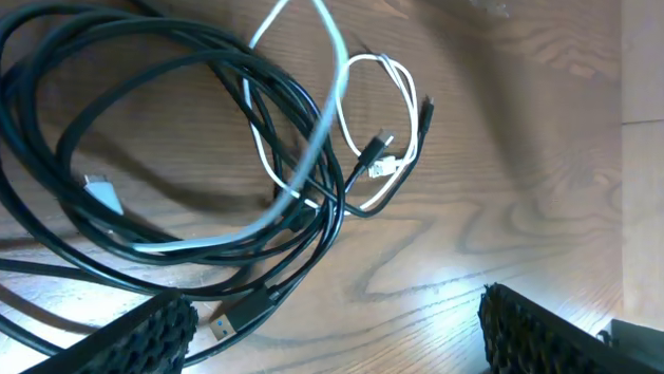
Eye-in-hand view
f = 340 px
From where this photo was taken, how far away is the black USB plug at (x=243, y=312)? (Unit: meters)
0.206
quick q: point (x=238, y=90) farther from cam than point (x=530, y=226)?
No
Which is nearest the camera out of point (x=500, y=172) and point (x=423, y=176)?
point (x=423, y=176)
